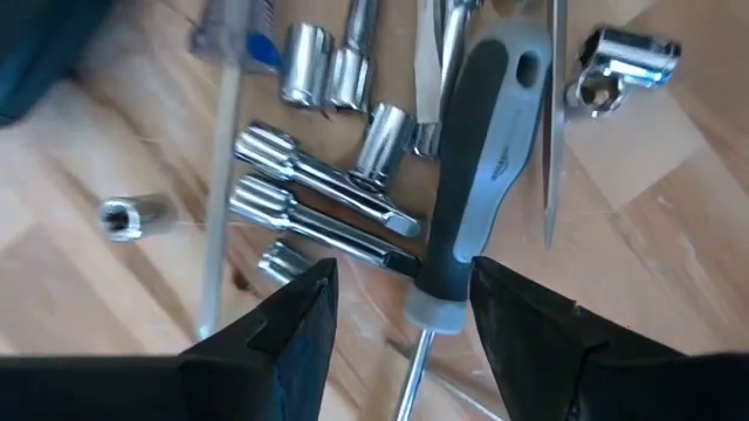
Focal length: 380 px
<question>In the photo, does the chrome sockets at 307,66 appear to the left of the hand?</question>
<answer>Yes.</answer>
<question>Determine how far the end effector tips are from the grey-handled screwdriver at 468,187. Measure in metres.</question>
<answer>0.033</answer>
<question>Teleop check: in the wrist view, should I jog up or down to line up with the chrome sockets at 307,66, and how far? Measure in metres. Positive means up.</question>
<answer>0.056</answer>
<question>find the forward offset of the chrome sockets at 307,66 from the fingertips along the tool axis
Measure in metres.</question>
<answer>0.040</answer>
